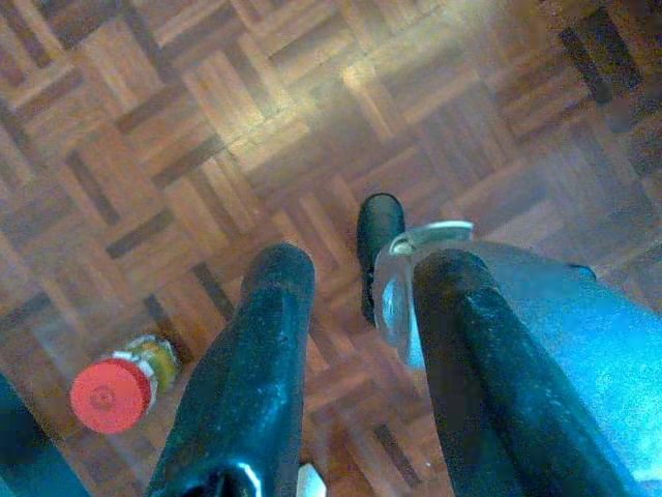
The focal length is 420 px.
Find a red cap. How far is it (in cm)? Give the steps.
Pixel: (111, 392)
Edge pixels: (83, 422), (138, 367)
Apparent size = √((138 − 83)² + (422 − 367)²) = 78 px
Physical size ≈ 10.1 cm
Depth = focal length × physical size / apparent size = 420 × 10.1 / 78 = 54.4 cm
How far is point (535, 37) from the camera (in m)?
0.601
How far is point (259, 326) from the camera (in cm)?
6.6
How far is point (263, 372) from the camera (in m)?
0.058
